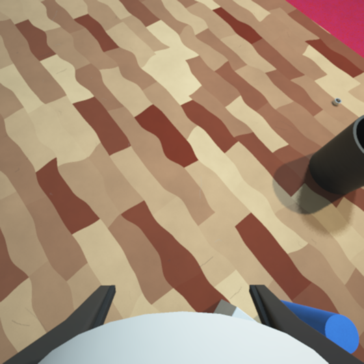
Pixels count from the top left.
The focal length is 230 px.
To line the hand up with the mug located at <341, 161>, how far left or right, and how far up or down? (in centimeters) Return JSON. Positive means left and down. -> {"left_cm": -17.6, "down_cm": -3.3}
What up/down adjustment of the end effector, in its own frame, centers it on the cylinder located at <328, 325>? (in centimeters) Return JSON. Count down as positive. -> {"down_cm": 6.1}
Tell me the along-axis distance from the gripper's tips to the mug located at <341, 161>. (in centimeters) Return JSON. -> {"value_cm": 15.8}
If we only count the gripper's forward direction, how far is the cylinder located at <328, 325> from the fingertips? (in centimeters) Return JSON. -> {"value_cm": 3.6}
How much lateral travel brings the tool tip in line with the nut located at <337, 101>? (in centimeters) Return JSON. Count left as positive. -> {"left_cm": -23.5}
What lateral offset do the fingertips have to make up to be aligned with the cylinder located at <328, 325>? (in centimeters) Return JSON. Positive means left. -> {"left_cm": -10.1}
